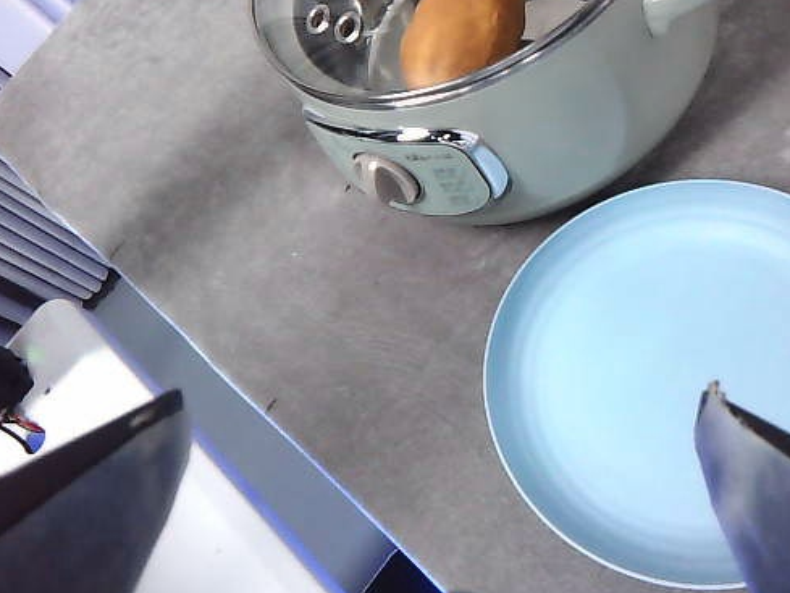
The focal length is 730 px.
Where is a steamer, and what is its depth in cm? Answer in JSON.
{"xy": [563, 96], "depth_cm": 34.1}
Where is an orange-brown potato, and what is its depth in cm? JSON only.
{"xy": [464, 25], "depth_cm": 39.4}
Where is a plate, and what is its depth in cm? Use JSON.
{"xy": [692, 353], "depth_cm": 36.9}
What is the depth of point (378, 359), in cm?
44.5
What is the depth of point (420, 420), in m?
0.417
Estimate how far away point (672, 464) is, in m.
0.351
